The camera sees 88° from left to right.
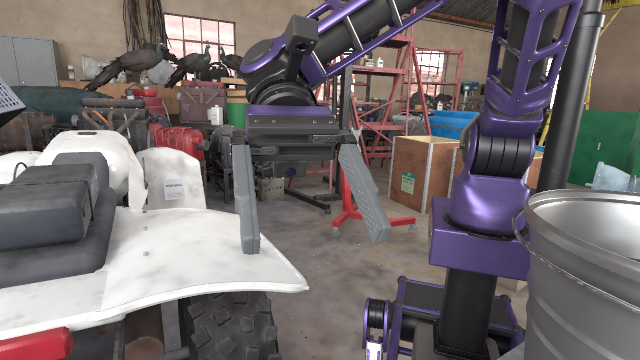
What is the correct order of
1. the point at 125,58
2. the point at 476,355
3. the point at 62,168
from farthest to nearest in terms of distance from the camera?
the point at 125,58
the point at 62,168
the point at 476,355

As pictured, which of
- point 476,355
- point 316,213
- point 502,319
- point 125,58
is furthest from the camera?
point 125,58

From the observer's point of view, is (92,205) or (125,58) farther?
(125,58)

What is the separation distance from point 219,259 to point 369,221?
0.708 meters

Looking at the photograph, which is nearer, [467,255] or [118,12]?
[467,255]

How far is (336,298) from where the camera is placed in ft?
6.341

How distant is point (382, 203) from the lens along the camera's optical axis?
12.271 feet

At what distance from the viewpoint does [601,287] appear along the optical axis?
9.59 inches

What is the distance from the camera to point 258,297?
1.067 metres

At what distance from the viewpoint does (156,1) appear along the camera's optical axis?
226.02 inches

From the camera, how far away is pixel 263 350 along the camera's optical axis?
3.244 feet

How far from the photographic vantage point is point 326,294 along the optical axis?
196.8cm

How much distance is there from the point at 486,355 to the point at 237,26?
6.885m

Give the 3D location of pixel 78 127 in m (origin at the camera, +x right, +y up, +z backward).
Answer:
(-2.092, 0.455, -2.892)

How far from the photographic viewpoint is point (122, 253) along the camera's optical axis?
93.5 cm

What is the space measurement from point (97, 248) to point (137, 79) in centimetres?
594.0

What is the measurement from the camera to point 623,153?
457.8 centimetres

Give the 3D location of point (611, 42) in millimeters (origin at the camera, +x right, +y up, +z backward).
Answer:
(7135, 3365, -8172)

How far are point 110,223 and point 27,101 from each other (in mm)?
3123

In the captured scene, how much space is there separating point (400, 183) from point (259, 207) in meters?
1.568

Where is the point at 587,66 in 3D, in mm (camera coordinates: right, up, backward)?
(516, 219, -644)

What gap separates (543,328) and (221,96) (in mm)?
4455

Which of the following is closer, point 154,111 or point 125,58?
point 125,58
